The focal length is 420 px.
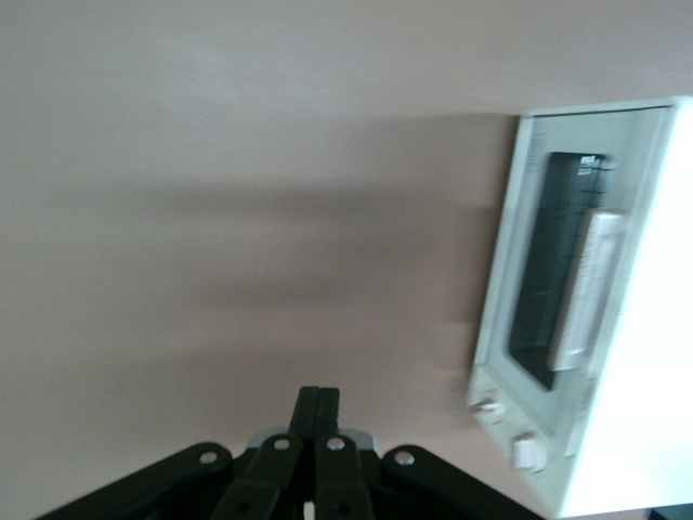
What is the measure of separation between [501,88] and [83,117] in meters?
0.423

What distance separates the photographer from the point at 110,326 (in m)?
0.437

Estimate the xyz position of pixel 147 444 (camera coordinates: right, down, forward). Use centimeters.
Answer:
(-23.8, 21.5, 48.4)

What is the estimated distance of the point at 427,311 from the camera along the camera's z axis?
0.516m

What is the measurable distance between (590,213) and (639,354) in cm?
12.2

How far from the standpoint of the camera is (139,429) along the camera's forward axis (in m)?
0.476

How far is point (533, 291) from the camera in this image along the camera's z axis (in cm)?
43.7

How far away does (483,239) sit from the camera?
0.505 m

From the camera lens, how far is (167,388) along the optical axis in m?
0.470

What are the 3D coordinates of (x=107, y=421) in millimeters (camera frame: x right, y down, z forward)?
(-274, 182, 465)

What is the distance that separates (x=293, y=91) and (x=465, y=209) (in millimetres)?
231

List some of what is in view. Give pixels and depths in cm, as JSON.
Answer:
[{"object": "door", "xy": [540, 282], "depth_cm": 42.7}]

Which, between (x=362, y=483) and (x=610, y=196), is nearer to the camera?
(x=362, y=483)

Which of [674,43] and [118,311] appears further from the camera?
[674,43]

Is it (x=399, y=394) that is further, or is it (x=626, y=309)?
(x=399, y=394)

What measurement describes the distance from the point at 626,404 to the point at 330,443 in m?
0.340

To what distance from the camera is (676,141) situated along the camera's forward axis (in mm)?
282

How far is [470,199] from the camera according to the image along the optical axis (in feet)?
1.596
